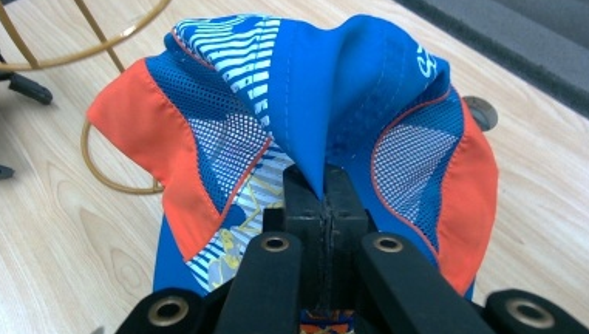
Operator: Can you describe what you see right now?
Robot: My black gripper is pinching a blue fabric item with orange edges, mesh panels and blue-and-white striped parts. Below it is a pale wood-look floor, with curved gold-coloured tubing to the left and a dark grey surface at the upper right.
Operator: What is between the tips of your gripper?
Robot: A fold of blue fabric
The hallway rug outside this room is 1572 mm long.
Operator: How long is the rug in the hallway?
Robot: 1572 mm
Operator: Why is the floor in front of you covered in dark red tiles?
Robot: It isn't; the floor is light and has a wood-grain look.
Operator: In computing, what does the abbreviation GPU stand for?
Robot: Graphics processing unit
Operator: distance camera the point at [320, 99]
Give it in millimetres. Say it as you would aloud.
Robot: one hundred seven millimetres
